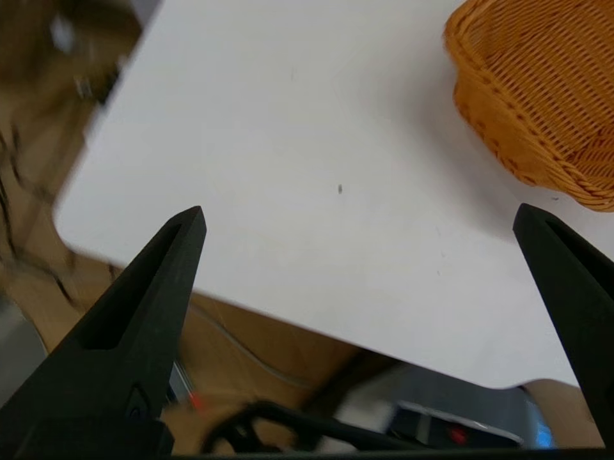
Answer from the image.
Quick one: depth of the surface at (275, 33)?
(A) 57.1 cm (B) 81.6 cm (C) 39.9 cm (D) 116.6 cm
(C)
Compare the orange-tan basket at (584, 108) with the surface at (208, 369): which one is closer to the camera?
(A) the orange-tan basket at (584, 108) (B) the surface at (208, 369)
(A)
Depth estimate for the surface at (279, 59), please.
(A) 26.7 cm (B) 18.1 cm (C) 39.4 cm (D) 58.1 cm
(C)
